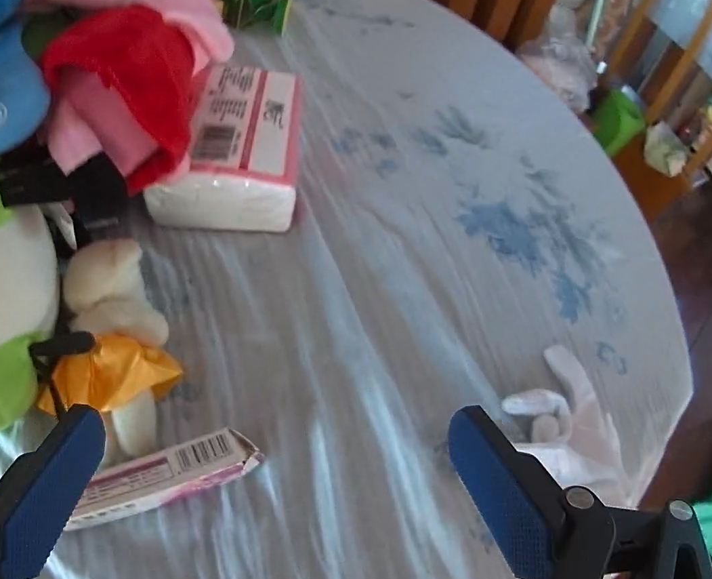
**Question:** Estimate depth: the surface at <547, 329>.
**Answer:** I'd say 0.267 metres.

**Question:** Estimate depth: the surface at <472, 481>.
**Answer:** I'd say 0.098 metres.

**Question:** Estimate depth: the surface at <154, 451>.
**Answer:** I'd say 0.168 metres.

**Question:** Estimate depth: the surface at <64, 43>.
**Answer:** I'd say 0.124 metres.

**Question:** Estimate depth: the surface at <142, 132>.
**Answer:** I'd say 0.162 metres.

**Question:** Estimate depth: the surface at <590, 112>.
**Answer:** I'd say 1.039 metres.

